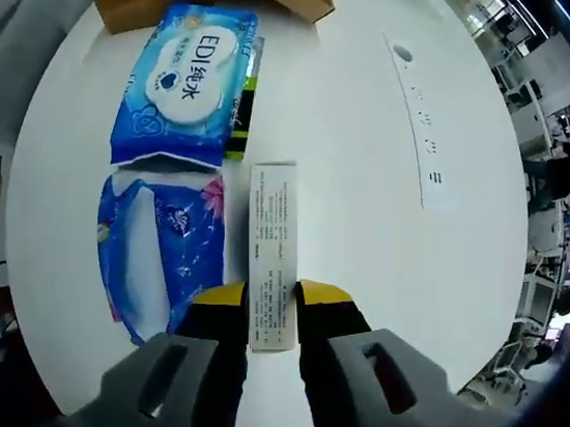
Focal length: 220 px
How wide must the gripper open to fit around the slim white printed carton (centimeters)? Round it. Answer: 3 centimetres
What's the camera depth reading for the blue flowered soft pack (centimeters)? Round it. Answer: 11 centimetres
